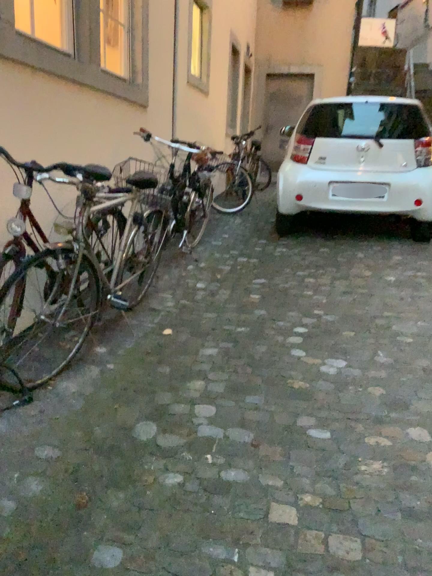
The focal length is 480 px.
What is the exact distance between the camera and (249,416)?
6.78 feet

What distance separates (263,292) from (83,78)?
1.86m

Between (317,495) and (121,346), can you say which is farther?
(121,346)

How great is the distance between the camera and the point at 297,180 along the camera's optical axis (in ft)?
16.0

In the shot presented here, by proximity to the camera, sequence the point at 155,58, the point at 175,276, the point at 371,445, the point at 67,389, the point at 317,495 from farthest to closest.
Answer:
1. the point at 155,58
2. the point at 175,276
3. the point at 67,389
4. the point at 371,445
5. the point at 317,495

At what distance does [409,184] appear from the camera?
4.66 meters

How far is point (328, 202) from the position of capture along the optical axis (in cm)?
484

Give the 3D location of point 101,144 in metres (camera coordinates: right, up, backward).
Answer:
(-0.78, 0.94, -3.28)

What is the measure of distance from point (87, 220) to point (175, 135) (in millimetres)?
2463

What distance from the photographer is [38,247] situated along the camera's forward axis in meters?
2.56

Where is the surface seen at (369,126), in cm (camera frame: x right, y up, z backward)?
(154, 156, -478)

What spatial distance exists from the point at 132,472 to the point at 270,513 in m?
0.52

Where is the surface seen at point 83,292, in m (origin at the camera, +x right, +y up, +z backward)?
(-0.69, -0.06, -2.48)

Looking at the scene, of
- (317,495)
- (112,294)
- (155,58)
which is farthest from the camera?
(155,58)

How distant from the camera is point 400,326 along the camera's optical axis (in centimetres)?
294

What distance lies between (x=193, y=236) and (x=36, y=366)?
8.35ft

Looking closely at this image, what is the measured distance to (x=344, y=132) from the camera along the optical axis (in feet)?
16.2

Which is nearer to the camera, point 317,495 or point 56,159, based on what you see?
point 317,495

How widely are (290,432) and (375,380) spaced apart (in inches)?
24.5

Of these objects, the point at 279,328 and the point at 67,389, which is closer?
the point at 67,389

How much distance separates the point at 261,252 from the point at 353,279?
3.48 ft

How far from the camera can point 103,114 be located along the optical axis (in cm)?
331

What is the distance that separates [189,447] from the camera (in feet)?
6.09
